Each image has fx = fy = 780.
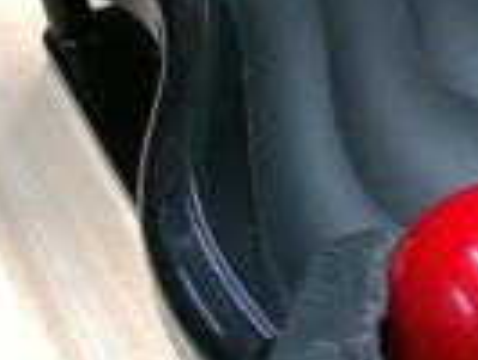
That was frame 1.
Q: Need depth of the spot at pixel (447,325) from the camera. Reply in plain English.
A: Approximately 8.3cm.
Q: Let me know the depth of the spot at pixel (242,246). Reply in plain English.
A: Approximately 14.1cm.
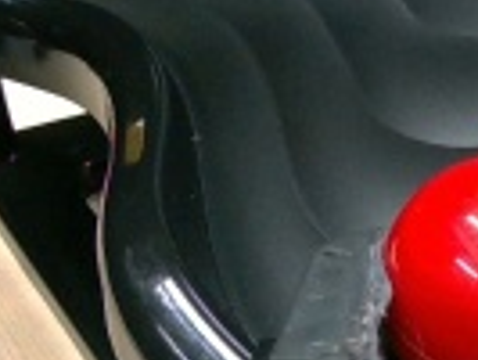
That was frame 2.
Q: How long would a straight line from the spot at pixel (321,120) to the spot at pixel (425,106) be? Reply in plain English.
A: Straight line: 2.2cm.
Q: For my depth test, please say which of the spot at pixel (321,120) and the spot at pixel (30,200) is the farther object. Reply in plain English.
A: That's the spot at pixel (30,200).
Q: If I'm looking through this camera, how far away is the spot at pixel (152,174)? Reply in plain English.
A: About 15.2cm from the camera.
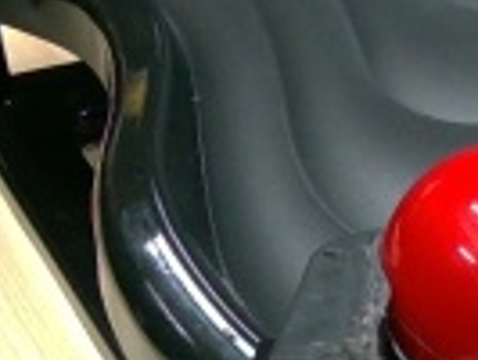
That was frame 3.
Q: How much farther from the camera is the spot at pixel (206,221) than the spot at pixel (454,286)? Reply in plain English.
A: About 6.4cm further away.
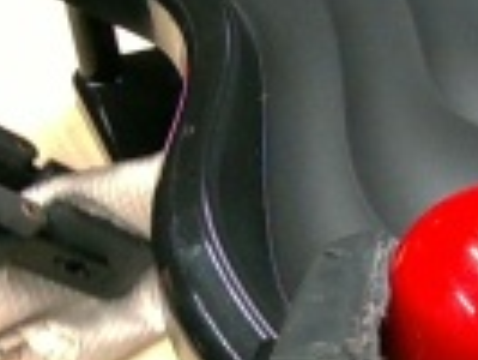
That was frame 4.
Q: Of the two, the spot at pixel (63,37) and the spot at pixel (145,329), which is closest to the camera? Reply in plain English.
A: The spot at pixel (145,329), by the look of it.
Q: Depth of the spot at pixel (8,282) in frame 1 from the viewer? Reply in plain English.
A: About 28.0cm.
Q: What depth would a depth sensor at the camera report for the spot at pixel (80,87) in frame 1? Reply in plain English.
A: Roughly 32.8cm from the viewpoint.
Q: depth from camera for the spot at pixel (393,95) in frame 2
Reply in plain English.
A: Its depth is about 16.5cm.
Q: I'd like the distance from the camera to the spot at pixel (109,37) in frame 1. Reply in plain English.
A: The spot at pixel (109,37) in frame 1 sits about 34.8cm away.
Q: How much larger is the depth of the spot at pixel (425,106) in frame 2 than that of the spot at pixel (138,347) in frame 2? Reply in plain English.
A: Roughly 3.7cm farther from the camera.
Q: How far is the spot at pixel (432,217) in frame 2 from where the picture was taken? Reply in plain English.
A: Its depth is about 8.4cm.
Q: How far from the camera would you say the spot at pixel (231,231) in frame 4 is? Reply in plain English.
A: Approximately 16.2cm.
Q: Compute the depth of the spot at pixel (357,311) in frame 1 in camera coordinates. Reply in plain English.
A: It's roughly 8.2cm from the lens.
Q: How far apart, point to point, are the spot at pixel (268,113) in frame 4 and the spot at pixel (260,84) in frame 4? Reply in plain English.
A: Straight line: 0.9cm.
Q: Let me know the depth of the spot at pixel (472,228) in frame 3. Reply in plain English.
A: It's roughly 8.1cm from the lens.
